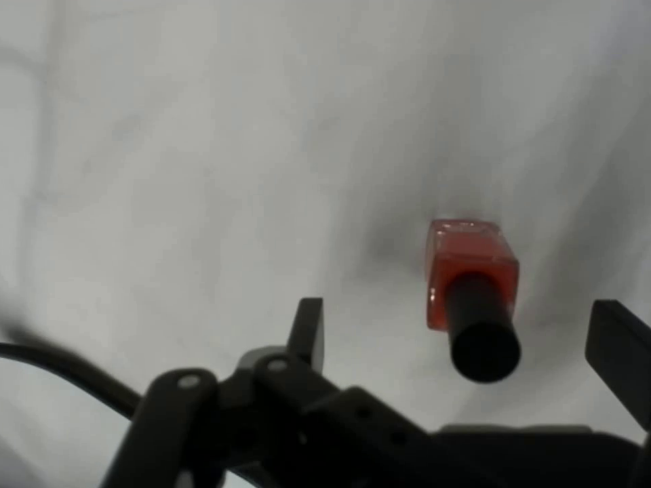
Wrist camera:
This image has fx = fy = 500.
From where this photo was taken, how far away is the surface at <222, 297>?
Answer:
About 22.2 cm.
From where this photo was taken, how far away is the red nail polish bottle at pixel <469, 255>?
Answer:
About 15.3 cm.
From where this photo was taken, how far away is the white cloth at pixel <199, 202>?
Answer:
About 21.1 cm.
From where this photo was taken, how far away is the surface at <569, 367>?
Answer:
About 19.9 cm.
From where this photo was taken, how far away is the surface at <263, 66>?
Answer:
About 18.9 cm.
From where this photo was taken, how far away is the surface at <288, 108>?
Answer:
About 19.2 cm.
